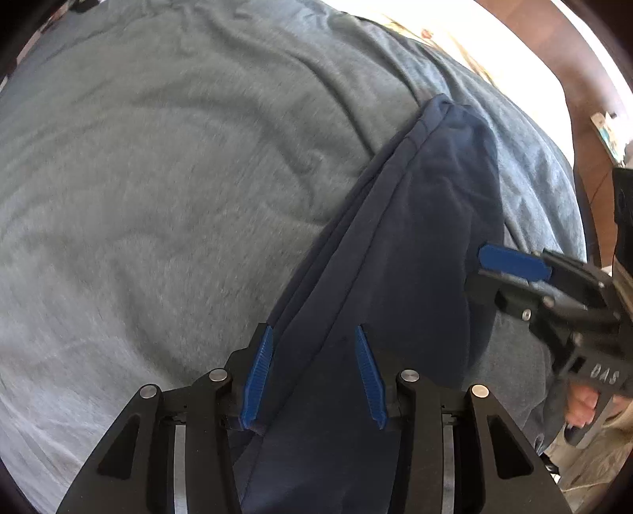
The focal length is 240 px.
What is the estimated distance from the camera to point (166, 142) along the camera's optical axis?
16.4 cm

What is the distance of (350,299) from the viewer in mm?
160

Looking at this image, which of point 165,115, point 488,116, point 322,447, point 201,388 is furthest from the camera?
point 488,116

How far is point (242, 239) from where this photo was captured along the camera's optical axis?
0.539ft

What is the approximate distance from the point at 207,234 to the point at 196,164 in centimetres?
6.3

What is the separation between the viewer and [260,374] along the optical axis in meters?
0.09

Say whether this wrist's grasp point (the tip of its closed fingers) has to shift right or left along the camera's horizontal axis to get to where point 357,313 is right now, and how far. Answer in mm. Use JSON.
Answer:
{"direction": "right", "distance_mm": 29}

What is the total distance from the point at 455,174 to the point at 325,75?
176 mm

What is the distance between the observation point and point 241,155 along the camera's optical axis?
0.585ft

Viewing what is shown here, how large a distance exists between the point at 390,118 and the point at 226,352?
0.27 metres

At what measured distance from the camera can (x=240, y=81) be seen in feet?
0.60

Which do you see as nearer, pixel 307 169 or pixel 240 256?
pixel 240 256

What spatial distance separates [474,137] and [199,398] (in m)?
0.33

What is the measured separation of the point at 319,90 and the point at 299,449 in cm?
31.2

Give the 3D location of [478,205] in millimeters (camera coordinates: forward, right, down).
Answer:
(191, 158, -61)

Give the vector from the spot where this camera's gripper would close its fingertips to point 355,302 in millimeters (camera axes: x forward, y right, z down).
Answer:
(29, 27, -13)

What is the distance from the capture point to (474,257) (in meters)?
0.17

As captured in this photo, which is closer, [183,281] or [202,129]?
[183,281]

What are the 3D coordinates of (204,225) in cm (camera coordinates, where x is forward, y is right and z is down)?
(15.9, -7.8, -3.1)

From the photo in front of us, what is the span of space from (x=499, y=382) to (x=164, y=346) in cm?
31.1

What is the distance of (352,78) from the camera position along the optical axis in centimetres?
22.1

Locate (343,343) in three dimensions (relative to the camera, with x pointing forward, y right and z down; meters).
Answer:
(0.154, 0.019, 0.048)

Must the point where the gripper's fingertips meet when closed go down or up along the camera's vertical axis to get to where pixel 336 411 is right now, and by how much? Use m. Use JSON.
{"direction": "down", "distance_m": 0.058}

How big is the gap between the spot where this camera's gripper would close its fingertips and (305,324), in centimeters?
2.3

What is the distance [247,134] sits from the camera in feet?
0.60

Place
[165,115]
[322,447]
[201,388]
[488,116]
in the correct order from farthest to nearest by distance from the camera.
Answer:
1. [488,116]
2. [165,115]
3. [322,447]
4. [201,388]
